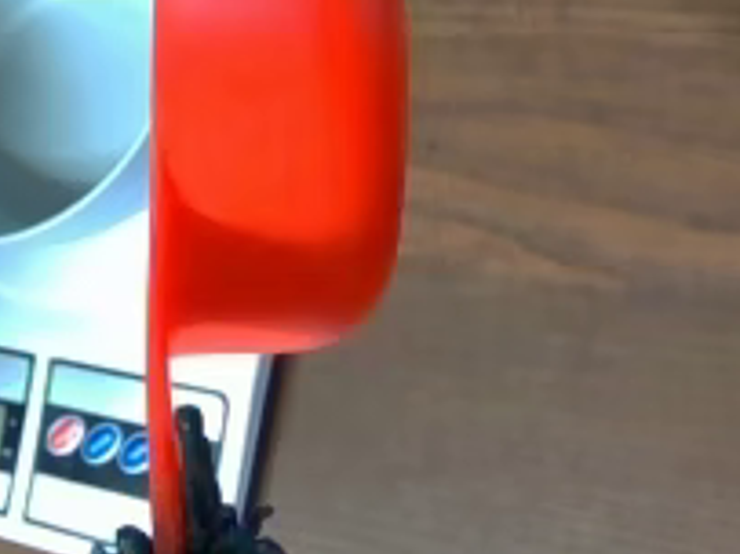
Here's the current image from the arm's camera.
* **3D distance between the point at <530, 493> and the point at <71, 249> (mm):** 162
* **estimated depth of the point at <643, 20> (mm):** 384
* **camera depth of the point at <621, 202> (mm):** 373
* **spatial distance the point at <534, 548> to the point at <114, 158> (mm):** 176
